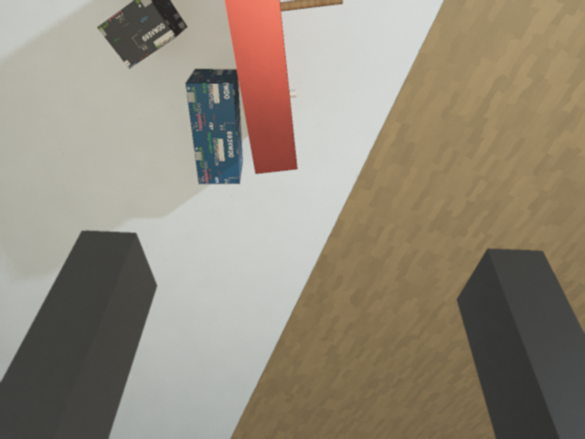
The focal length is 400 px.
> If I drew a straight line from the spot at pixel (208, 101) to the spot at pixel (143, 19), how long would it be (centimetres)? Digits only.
9.6
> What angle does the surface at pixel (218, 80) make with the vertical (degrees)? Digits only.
2
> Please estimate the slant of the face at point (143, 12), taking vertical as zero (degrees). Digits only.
90
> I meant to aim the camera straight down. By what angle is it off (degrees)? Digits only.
34
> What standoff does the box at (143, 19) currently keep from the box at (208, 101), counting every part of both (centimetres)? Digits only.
4.0
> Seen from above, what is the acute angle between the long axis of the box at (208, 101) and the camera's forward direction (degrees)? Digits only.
5
